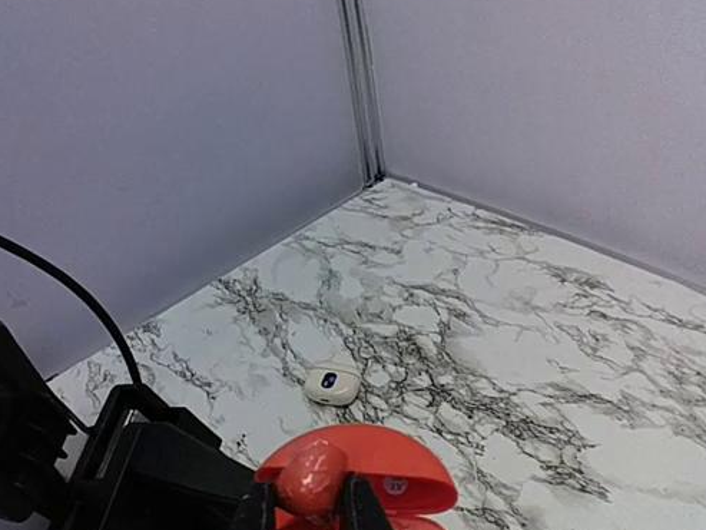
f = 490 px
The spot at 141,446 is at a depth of 5.3 in.
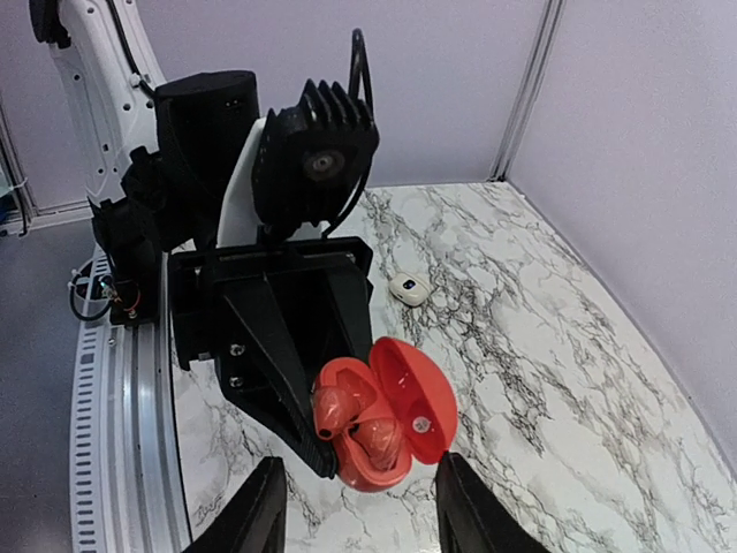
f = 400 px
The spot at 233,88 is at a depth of 7.4 in.
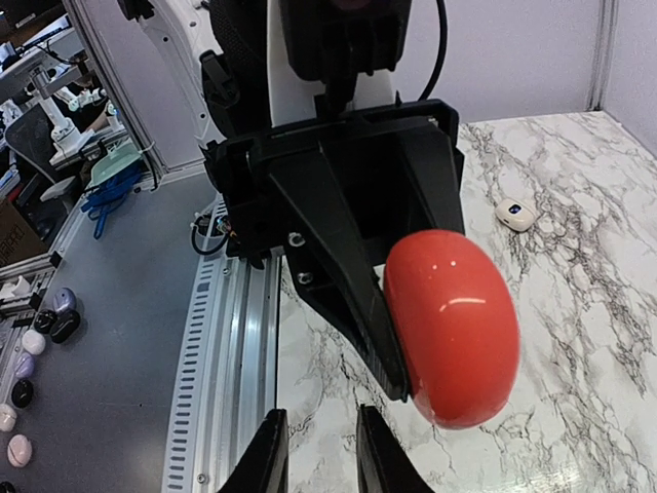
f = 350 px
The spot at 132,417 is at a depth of 13.9 in.
